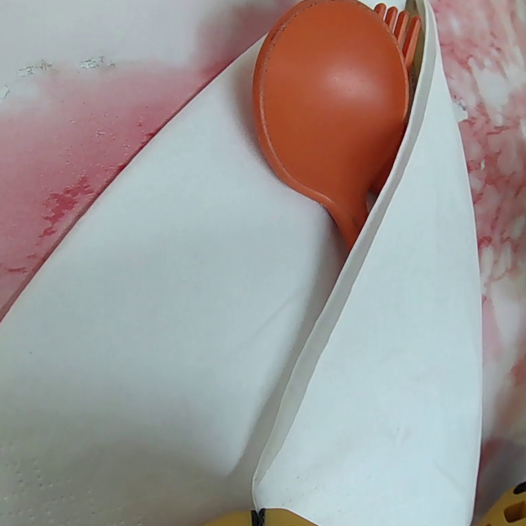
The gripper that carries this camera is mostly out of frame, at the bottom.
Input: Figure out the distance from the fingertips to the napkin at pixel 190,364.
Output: roughly 35 mm
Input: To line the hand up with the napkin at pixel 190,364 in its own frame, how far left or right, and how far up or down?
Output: left: 7 mm / up: 33 mm
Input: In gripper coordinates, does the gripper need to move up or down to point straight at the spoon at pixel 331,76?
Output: up
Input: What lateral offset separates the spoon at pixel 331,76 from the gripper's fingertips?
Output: right: 22 mm
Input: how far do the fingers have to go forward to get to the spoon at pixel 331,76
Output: roughly 35 mm
